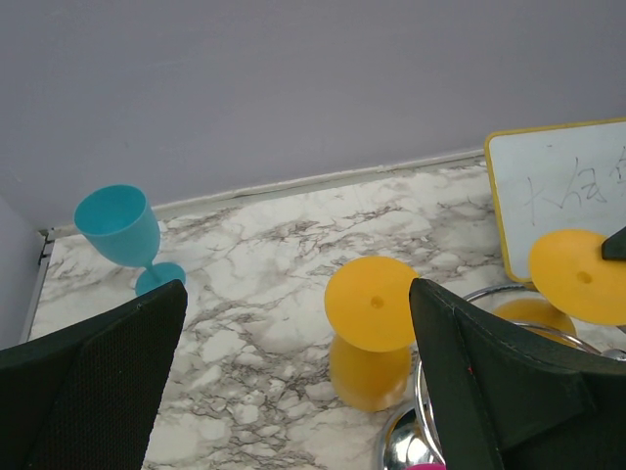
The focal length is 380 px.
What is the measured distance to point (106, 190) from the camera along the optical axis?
0.46 m

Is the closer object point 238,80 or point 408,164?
point 238,80

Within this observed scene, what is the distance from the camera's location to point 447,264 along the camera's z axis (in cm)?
57.2

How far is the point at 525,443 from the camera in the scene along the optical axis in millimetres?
71

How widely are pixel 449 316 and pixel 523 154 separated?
0.51 m

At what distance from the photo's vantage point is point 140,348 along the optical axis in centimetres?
10.8

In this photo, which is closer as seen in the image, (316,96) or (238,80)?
(238,80)

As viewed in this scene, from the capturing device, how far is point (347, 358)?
1.089 ft

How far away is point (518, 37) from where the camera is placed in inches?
22.74

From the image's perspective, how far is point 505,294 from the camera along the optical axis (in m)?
0.54

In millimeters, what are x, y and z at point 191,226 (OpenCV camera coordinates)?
(-209, -23, 638)

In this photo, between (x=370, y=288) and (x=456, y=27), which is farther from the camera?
(x=456, y=27)

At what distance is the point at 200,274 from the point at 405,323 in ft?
1.30

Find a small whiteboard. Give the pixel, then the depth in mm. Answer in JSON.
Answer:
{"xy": [558, 196], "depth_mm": 531}

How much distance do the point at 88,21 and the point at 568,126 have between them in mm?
642

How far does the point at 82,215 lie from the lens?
0.44m

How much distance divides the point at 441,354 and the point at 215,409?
41.5 centimetres

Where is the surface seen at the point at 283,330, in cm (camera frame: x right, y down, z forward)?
(-4.5, 12.2, 51.9)
